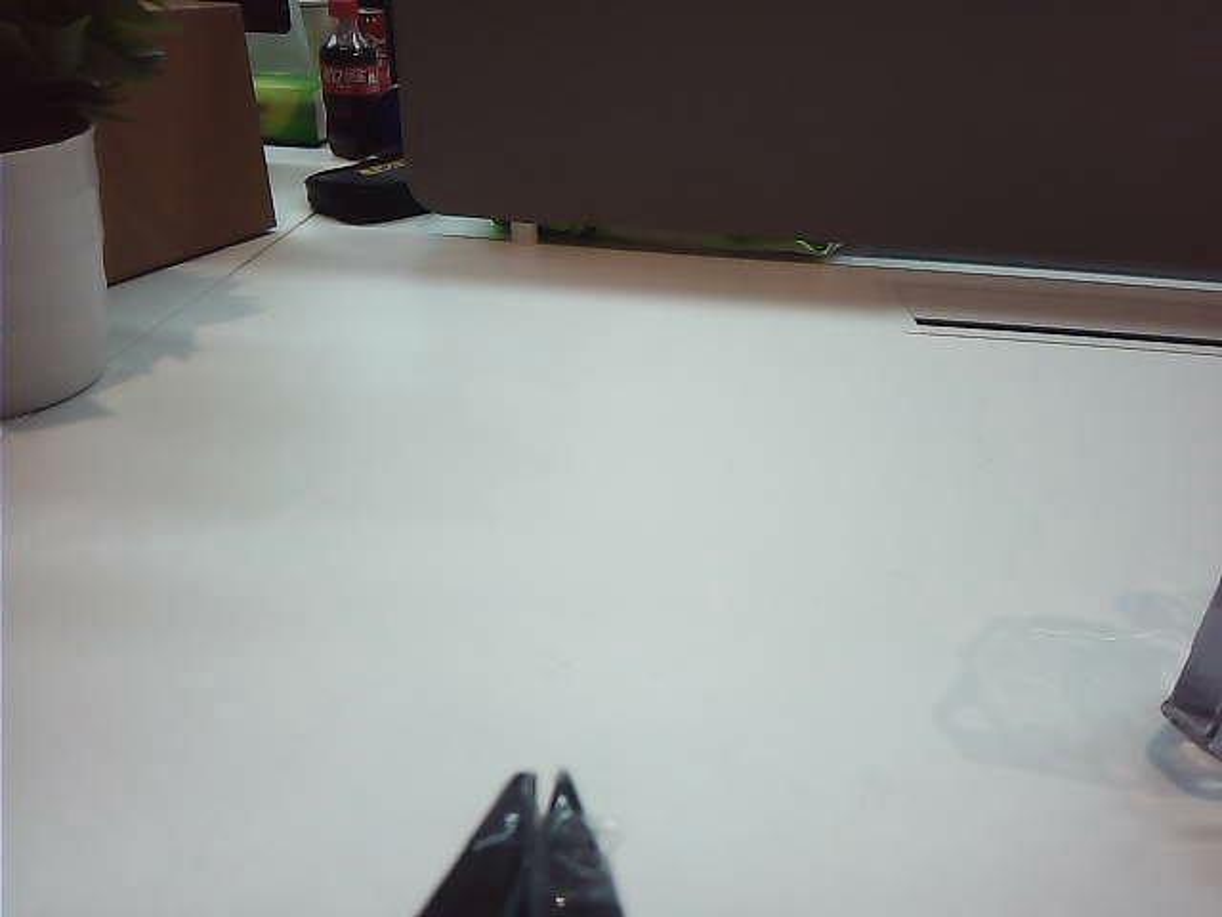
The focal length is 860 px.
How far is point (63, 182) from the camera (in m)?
0.422
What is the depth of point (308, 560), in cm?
37.0
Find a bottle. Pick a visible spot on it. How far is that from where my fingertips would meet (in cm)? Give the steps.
Where the fingertips would meet: pixel (542, 808), depth ~ 9.5 cm
Bottle: pixel (354, 81), depth ~ 94.5 cm
Forward = object depth - fingertip depth = 94.5 - 9.5 = 85.0 cm
Right of the fingertips ~ -28.7 cm
Down from the fingertips ~ -44.9 cm
Total distance = sqrt(forward**2 + right**2 + down**2) = sqrt(85.0**2 + (-28.7)**2 + (-44.9)**2) = 100.3 cm
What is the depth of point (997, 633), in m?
0.352
